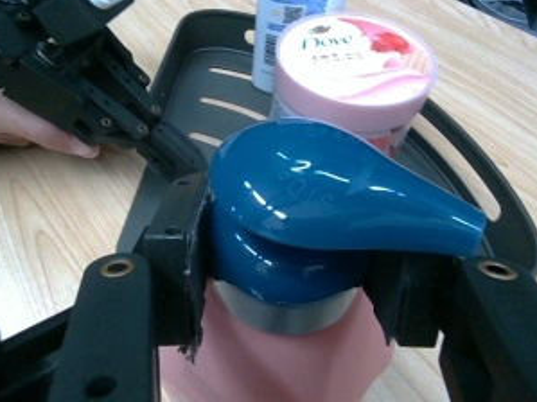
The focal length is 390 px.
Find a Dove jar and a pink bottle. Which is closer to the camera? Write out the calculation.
Dove jar: pixel (352, 63), depth ≈ 22.8 cm
Pink bottle: pixel (286, 349), depth ≈ 9.3 cm
Depths: 9.3 < 22.8
Closer to the camera: pink bottle
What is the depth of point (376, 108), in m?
0.207
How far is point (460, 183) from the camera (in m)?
0.256
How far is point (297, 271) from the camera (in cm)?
8.2
